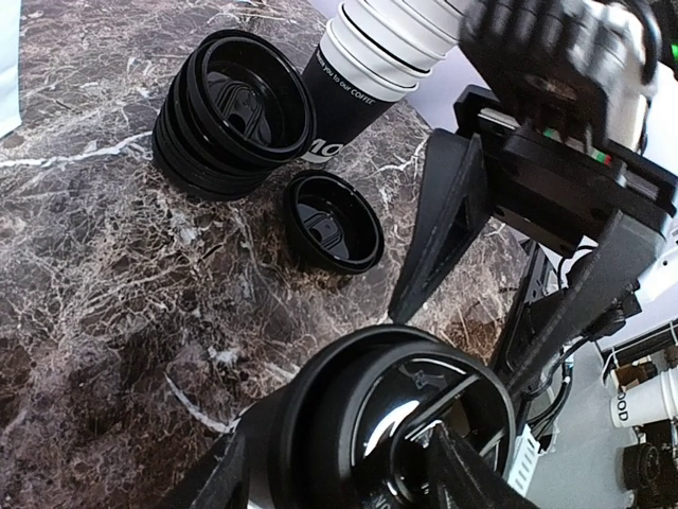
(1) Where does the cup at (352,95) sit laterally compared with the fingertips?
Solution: Roughly 1.2 centimeters right.
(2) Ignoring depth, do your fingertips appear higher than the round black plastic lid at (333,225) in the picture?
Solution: No.
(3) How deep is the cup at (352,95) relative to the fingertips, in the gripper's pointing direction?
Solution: Close to 20.9 centimeters.
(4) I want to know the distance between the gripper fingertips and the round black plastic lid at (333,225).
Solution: approx 21.0 centimeters
